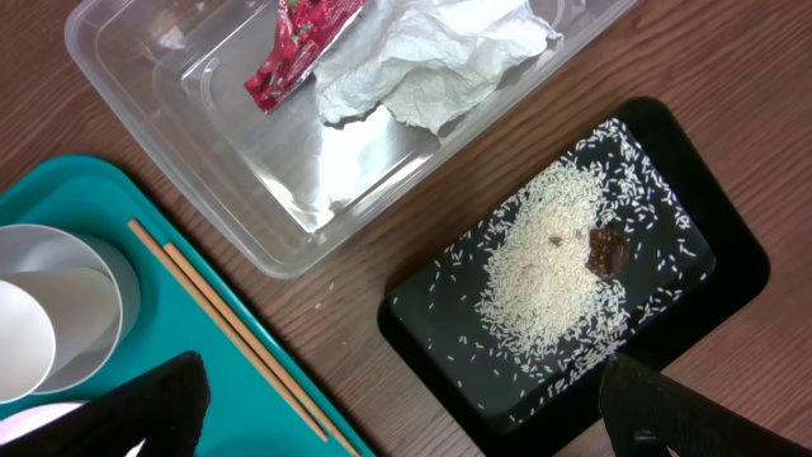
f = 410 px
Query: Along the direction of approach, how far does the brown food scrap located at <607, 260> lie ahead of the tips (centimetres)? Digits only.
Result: 22.8
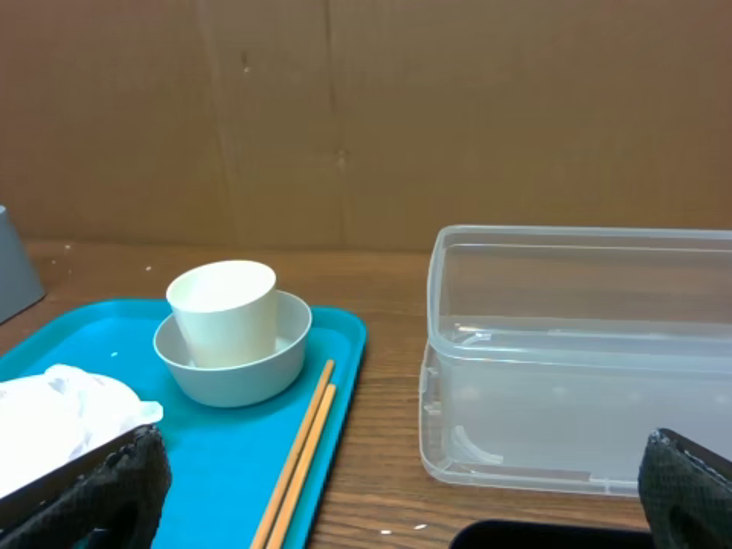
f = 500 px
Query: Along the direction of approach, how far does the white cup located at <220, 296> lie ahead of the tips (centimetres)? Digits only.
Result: 24.3
